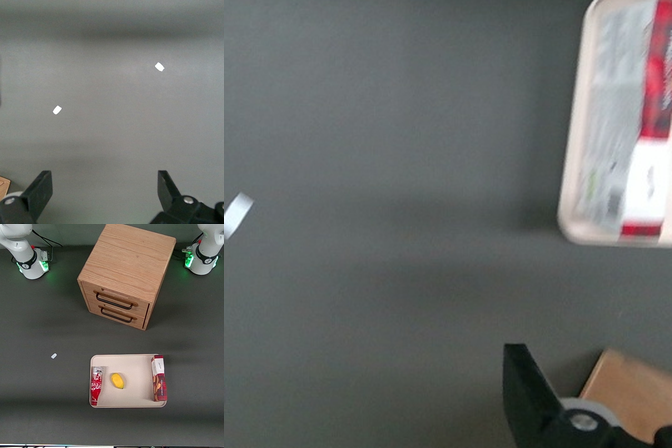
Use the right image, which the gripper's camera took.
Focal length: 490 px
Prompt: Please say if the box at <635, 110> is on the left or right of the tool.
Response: right

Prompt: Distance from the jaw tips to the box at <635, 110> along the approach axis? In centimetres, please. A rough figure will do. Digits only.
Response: 28

